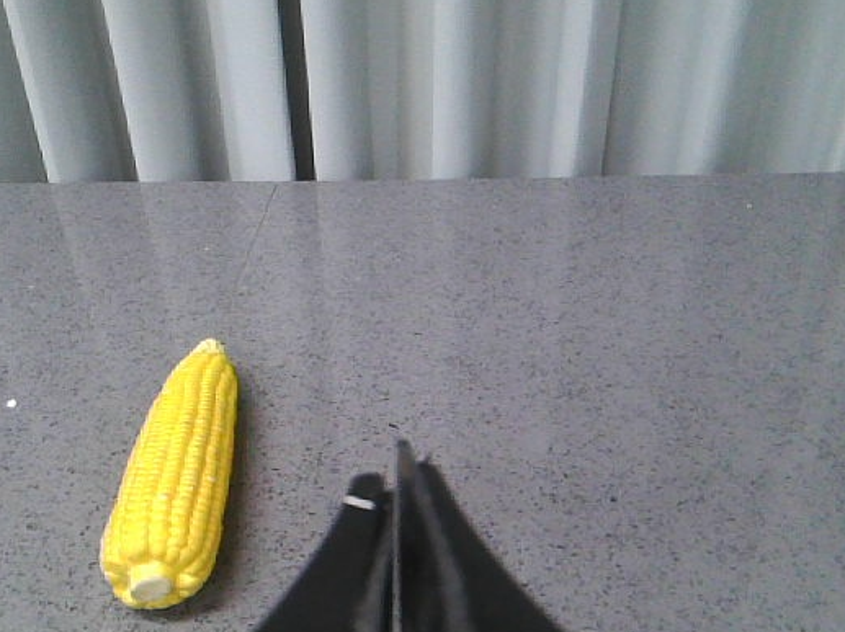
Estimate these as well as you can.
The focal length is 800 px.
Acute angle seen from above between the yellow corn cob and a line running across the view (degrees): 87
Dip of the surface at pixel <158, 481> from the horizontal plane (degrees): 7
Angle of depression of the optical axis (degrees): 32
